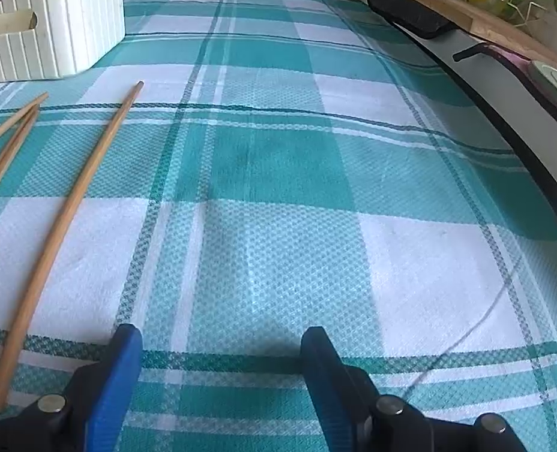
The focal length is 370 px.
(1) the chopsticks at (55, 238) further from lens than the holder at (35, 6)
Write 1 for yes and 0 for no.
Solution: 0
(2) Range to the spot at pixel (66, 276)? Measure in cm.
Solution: About 13.0 centimetres.
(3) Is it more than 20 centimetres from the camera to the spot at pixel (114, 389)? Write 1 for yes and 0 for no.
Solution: 0
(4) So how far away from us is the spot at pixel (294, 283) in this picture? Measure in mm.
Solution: Estimated at 147 millimetres.
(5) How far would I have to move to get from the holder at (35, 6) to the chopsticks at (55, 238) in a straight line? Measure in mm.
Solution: Close to 206 millimetres.
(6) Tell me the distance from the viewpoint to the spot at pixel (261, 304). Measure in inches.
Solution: Close to 5.4 inches.
